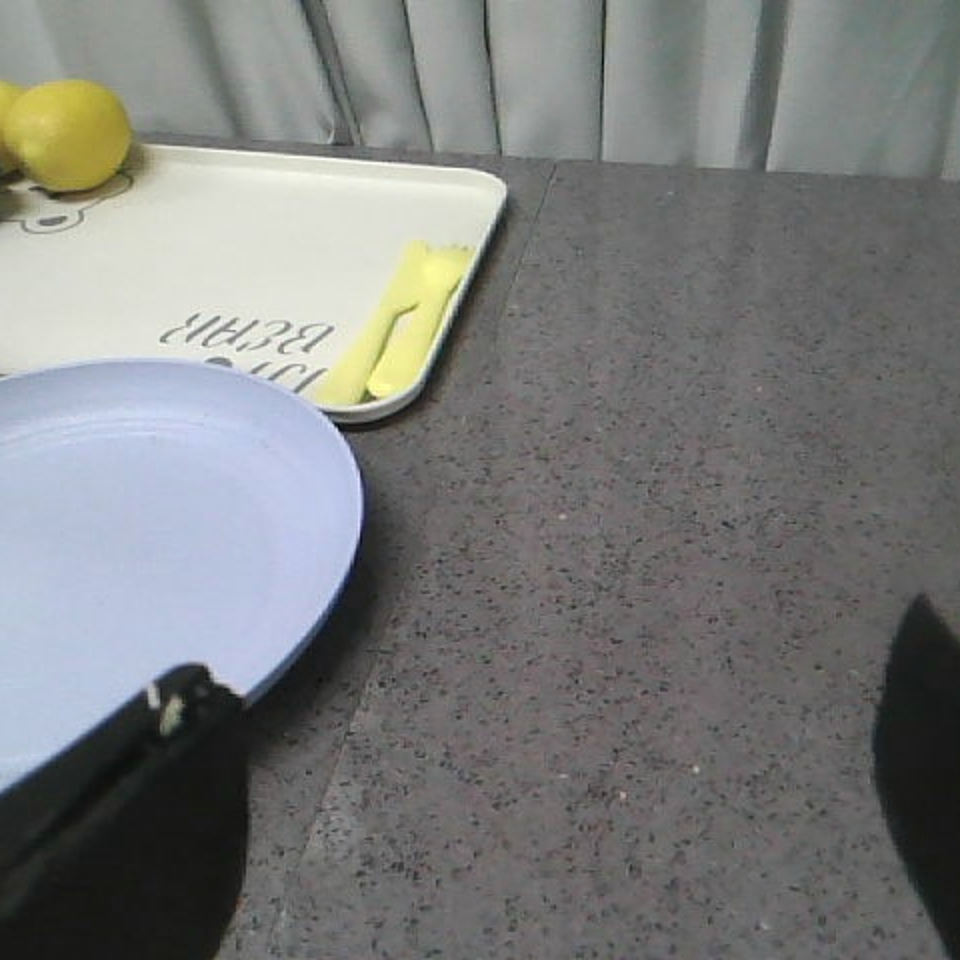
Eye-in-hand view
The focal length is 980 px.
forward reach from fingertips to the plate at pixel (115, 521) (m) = 0.27
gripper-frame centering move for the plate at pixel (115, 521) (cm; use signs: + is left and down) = (17, 9)
